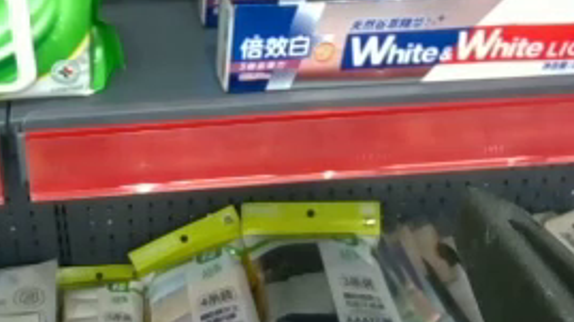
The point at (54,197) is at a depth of 38.5 cm.
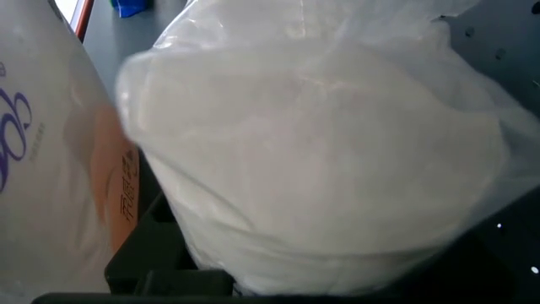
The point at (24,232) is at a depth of 10.4 cm.
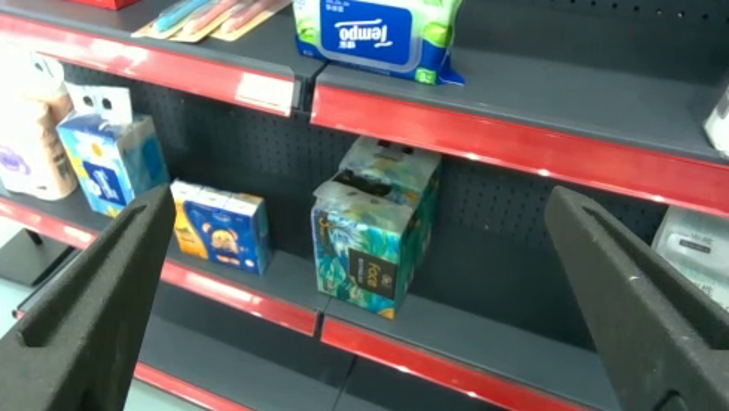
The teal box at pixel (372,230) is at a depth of 61.6 cm.
